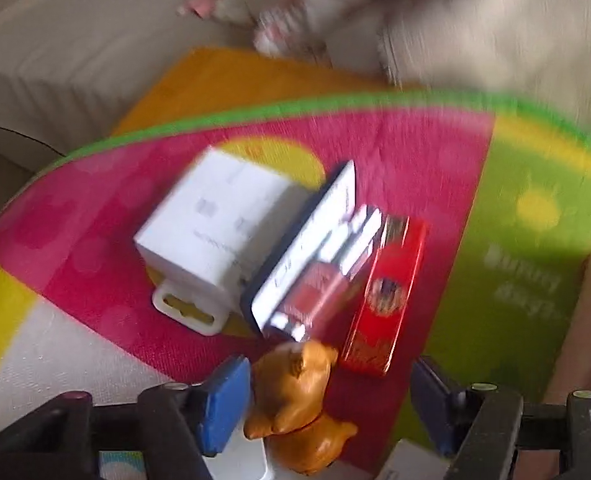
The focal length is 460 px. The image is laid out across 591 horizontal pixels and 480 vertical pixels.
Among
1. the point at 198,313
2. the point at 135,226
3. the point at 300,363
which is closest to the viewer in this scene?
the point at 300,363

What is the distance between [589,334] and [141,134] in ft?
0.92

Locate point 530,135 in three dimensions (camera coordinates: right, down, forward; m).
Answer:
(0.142, -0.065, 0.252)

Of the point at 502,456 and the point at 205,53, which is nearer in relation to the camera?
the point at 502,456

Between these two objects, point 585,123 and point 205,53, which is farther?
point 205,53

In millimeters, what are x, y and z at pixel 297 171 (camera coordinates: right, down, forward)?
(1, -38, 254)

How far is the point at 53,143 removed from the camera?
676 mm

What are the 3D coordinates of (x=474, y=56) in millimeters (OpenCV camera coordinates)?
(104, -110, 245)

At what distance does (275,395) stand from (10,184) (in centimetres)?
112.4

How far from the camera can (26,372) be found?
0.663 ft

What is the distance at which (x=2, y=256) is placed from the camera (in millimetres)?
251

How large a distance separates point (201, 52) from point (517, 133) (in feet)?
0.82

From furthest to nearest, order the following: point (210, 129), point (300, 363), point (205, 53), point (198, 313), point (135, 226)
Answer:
point (205, 53)
point (210, 129)
point (135, 226)
point (198, 313)
point (300, 363)

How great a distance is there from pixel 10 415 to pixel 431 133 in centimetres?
27.8

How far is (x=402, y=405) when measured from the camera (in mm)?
182

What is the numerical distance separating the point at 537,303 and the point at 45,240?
0.888 feet

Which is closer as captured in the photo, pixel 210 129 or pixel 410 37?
pixel 410 37

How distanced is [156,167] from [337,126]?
0.363ft

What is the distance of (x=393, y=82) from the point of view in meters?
0.28

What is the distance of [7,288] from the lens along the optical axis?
0.762 feet

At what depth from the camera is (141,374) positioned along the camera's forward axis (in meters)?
0.20

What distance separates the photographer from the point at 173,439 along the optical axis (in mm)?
71

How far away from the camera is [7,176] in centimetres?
101.4
